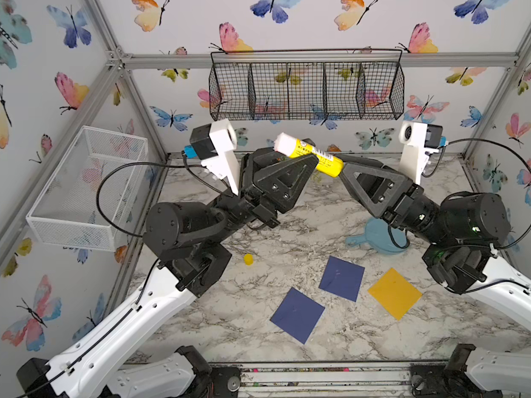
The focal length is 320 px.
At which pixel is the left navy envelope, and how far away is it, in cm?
(297, 314), 86.8 cm
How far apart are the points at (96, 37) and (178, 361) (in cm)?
85.2
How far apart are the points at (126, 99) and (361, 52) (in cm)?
75.4
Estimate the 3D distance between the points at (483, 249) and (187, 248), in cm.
39.1
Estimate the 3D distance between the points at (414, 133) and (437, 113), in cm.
80.9
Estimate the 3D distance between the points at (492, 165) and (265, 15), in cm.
90.1
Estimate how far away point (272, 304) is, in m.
0.880
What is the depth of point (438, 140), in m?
0.438
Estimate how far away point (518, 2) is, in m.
0.849
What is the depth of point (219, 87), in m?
1.005
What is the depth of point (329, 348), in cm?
81.1
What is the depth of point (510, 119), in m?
1.030
